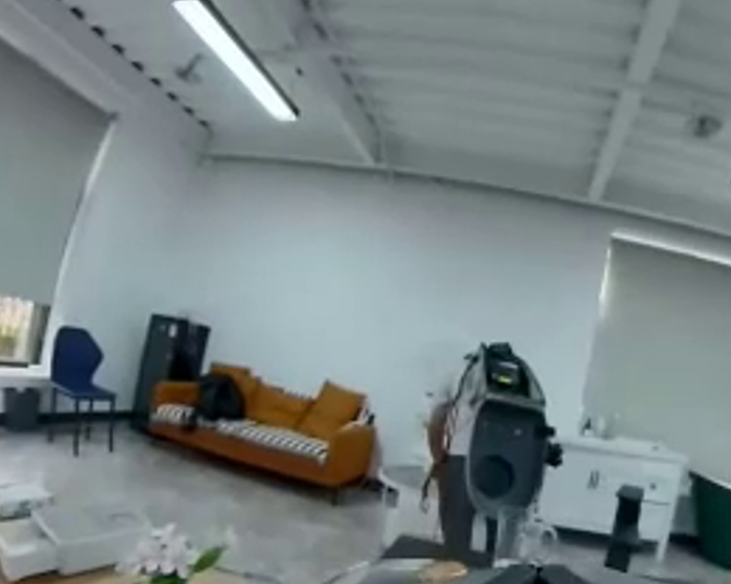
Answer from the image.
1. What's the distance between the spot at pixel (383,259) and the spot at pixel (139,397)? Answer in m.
2.47 m
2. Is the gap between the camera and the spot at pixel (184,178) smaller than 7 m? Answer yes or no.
yes
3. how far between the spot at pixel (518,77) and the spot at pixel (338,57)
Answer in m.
1.17 m
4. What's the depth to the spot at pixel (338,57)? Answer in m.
2.79 m
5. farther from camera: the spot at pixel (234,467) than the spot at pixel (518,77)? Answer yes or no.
yes
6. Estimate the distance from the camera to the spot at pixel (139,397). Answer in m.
3.81 m
